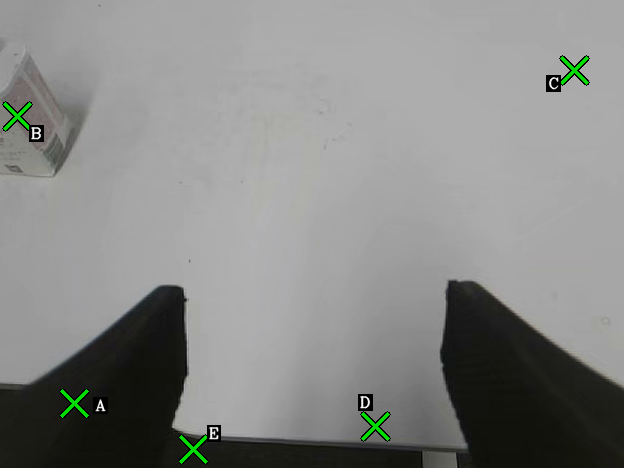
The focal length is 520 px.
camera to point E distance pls I'd estimate 32.7 cm.
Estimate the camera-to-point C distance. 47.7 cm or so.
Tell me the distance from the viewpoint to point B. Around 36.5 cm.
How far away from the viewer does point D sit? 32.6 cm or so.
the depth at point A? Somewhere near 7.5 cm.
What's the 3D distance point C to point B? It's about 46.7 cm.
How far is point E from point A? My estimate is 27.7 cm.
